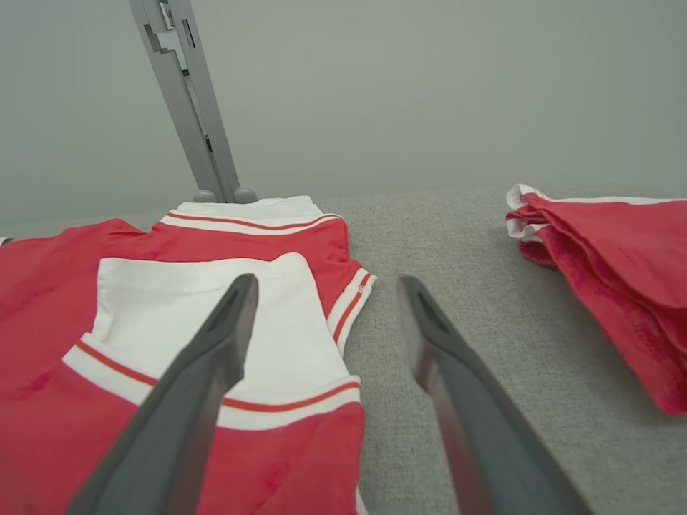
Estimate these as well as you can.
The slanted grey metal post at (x=193, y=100) lies at a distance from the pale grey wall at (x=464, y=78) of about 418 mm.
In camera coordinates, the slanted grey metal post at (x=193, y=100) has a depth of 538 mm.
The Euclidean distance from point (x=351, y=483) to point (x=153, y=144) measures 607 mm.
